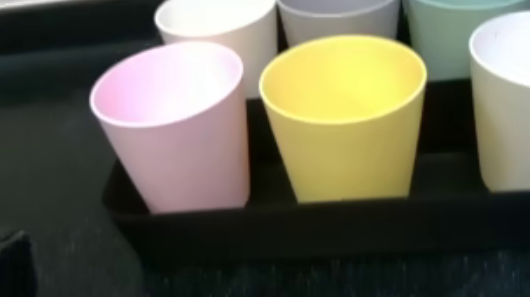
Operator: Sweeping across the picture rightward, which of the yellow cup at pixel (341,88) or the pink cup at pixel (167,96) gets touched last?
Robot: the yellow cup
Operator: Seen from the camera, is the motion left or right when the hand shifts sideways from where the yellow cup at pixel (341,88) is to where the pink cup at pixel (167,96) is?
Robot: left
